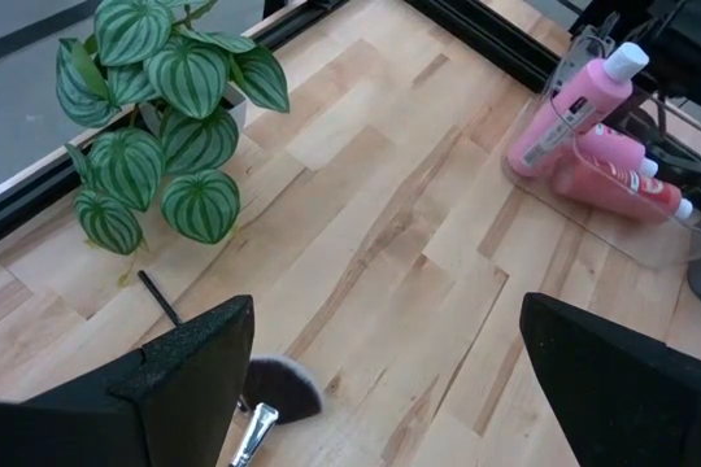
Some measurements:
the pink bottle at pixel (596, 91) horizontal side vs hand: right
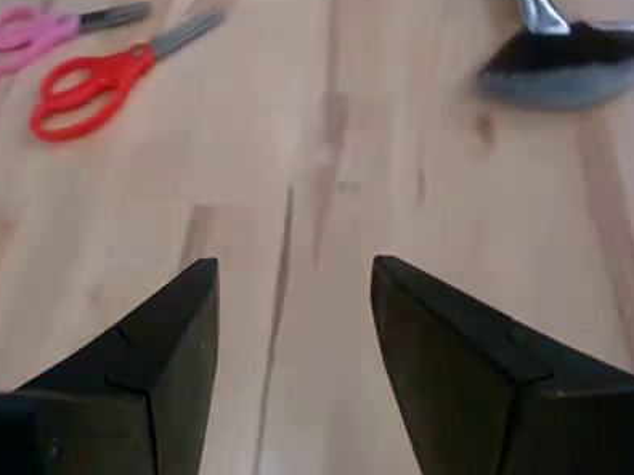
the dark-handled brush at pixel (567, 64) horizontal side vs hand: right
